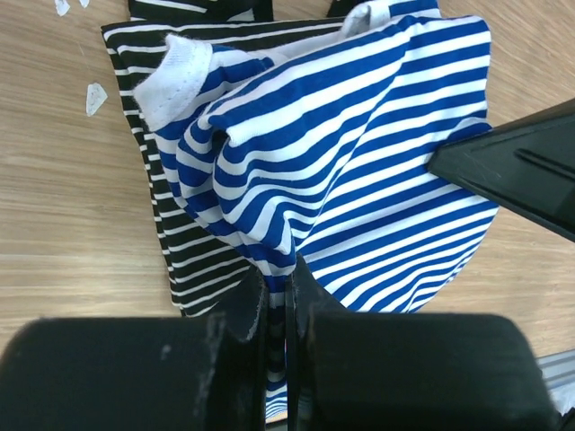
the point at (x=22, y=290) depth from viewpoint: 0.181 metres
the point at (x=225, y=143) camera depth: 0.106 metres
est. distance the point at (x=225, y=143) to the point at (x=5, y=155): 0.130 metres
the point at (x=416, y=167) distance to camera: 0.168 metres
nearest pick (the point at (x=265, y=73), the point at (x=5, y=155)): the point at (x=265, y=73)
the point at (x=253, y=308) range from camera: 0.087 metres
